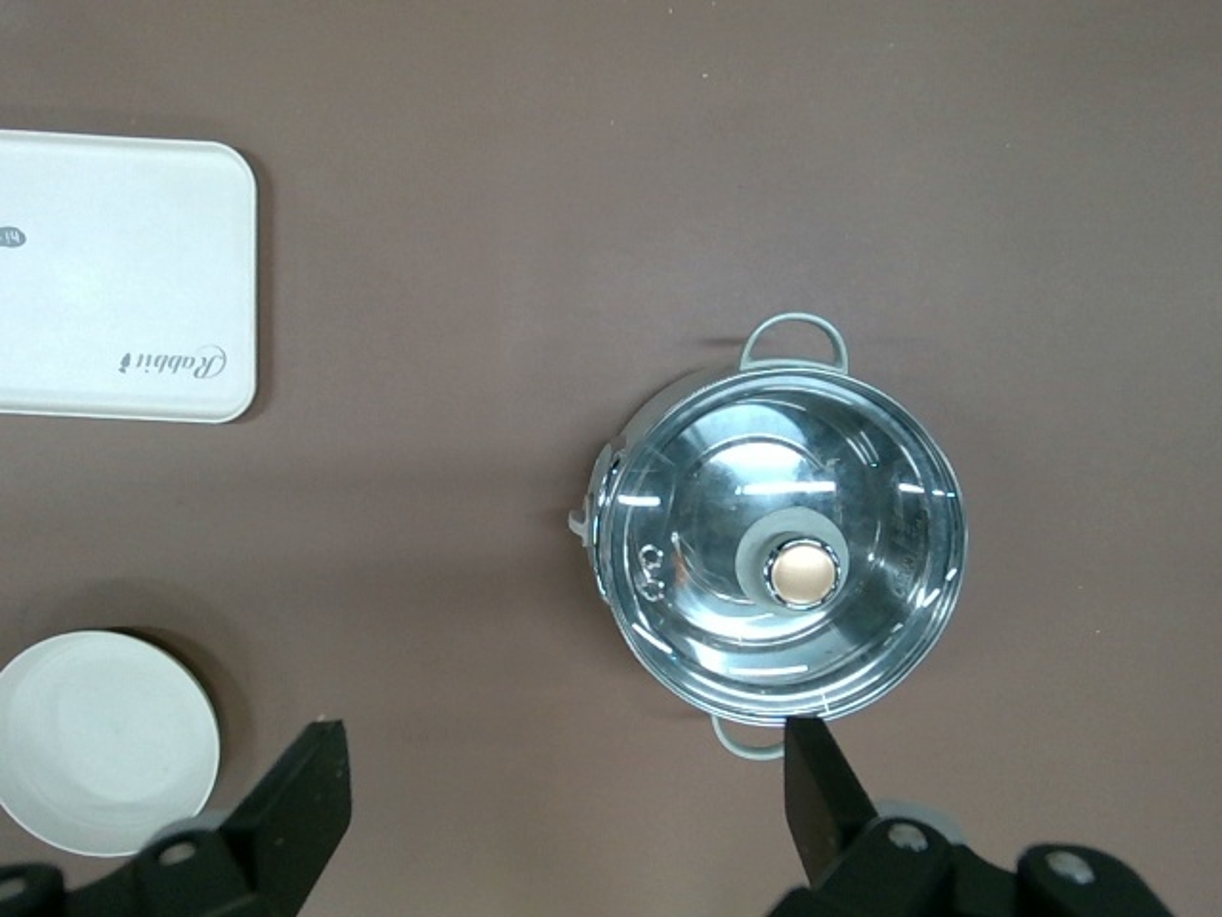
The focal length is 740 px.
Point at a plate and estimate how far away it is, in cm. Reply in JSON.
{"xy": [107, 726], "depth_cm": 63.8}
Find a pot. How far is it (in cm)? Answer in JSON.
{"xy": [770, 524], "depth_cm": 45.8}
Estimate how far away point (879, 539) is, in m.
0.57
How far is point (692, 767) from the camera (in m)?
0.65
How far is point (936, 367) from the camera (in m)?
0.61
